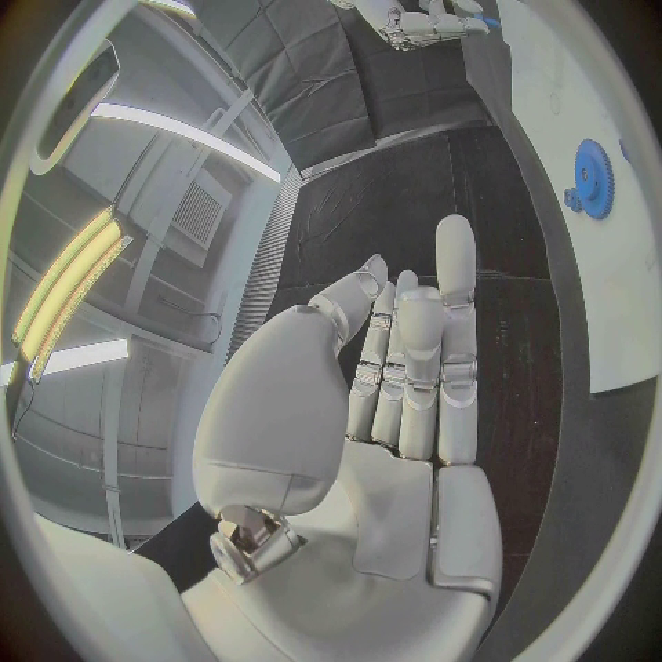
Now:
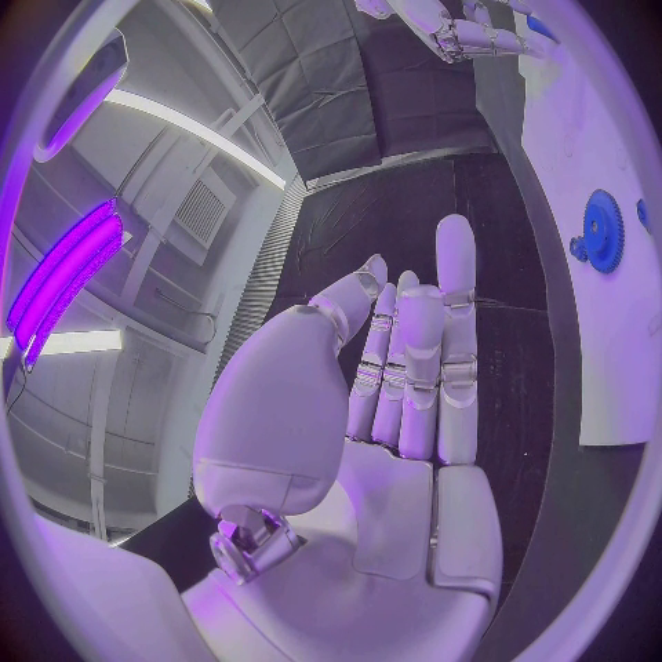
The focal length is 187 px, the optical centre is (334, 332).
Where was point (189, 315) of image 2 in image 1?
[193, 317]
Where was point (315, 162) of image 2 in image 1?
[308, 150]
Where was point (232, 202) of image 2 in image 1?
[228, 200]
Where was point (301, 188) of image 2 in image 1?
[296, 178]
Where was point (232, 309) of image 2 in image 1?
[235, 306]
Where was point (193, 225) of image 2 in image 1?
[191, 228]
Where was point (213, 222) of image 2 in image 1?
[210, 223]
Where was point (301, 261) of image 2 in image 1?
[301, 250]
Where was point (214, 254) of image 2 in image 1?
[214, 254]
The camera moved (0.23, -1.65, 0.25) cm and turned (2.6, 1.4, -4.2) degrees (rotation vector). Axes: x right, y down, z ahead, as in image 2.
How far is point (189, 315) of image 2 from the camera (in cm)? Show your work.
Same point in image 1: (193, 317)
Lens distortion: too large to triangulate
Depth by eye ≈ 159.9 cm
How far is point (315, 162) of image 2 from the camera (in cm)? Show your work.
Same point in image 1: (308, 150)
Lens distortion: too large to triangulate
Depth by eye ≈ 101.9 cm
